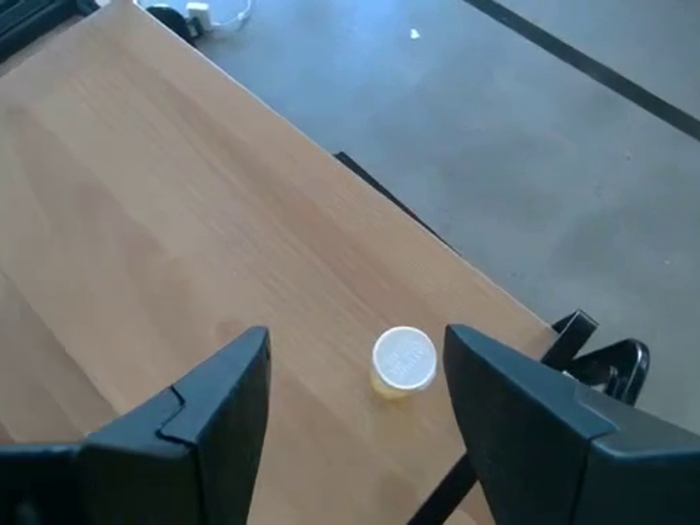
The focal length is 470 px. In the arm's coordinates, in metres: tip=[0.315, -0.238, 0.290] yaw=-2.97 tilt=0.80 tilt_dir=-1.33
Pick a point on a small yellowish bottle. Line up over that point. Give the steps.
Small yellowish bottle: pixel (406, 362)
Where the gripper would land: (358, 422)
Offset right in the image ~ 0.019 m
Offset up in the image ~ 0.016 m
Image right, in the arm's axes = (cos(yaw), sin(yaw)) = (cos(-2.97), sin(-2.97)) = (-0.985, -0.171)
Image up, in the arm's axes = (-sin(yaw), cos(yaw)) = (0.171, -0.985)
Move = offset right * image right + offset up * image up = 0.019 * (-0.985, -0.171) + 0.016 * (0.171, -0.985) = (-0.016, -0.019) m
New position = tip + move = (0.315, -0.238) + (-0.016, -0.019) = (0.299, -0.257) m
Distance to move = sqrt((-0.016)**2 + (-0.019)**2) = 0.025 m
Lined up before moving (within 0.02 m)? 0.025 >= 0.02, so no
